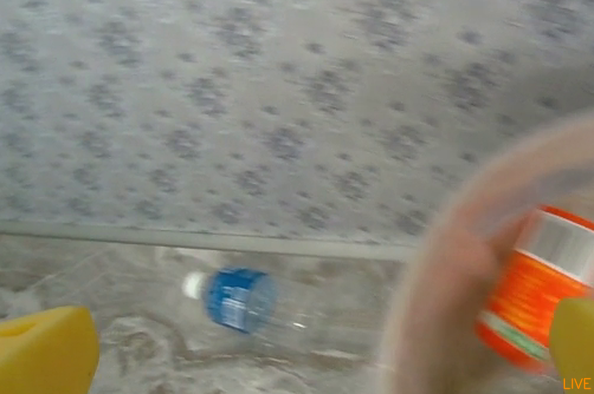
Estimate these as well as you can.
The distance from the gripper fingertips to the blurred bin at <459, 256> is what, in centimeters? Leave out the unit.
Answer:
12.9
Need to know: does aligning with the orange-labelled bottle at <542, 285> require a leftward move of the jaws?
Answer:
Nope
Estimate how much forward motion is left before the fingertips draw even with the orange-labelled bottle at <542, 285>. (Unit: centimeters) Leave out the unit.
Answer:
9.8
